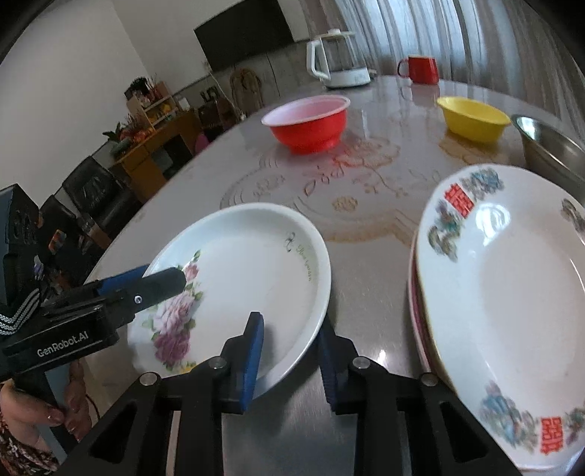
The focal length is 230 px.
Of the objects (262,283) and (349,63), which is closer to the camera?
(262,283)

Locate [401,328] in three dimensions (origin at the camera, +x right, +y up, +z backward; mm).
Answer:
(61, -49, -111)

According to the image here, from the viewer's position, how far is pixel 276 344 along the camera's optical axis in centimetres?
11.2

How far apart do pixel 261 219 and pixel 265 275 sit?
0.147 feet

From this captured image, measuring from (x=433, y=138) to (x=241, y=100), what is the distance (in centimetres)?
229.3

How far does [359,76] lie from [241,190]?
490 millimetres

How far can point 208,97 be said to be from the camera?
214.8 cm

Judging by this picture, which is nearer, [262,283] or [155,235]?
[262,283]

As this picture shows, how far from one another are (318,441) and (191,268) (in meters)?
0.15

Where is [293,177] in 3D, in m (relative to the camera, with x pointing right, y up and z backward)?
(0.001, 0.066, -0.246)

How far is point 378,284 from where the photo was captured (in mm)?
134

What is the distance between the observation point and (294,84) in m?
1.76

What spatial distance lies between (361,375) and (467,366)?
0.04 metres

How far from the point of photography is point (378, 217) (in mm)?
172

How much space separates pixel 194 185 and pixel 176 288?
233mm

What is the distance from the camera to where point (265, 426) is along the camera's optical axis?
0.09 m

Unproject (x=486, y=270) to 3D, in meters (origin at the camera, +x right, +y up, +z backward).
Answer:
(0.110, -0.015, -0.095)

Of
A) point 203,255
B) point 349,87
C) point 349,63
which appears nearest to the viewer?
point 203,255

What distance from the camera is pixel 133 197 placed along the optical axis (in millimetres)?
2045

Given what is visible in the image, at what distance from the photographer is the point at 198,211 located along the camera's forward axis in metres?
0.26

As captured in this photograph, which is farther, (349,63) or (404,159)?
(349,63)

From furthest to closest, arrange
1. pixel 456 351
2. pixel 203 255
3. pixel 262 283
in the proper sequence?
pixel 203 255 → pixel 262 283 → pixel 456 351

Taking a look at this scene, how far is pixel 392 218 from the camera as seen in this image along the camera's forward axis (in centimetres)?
16.7
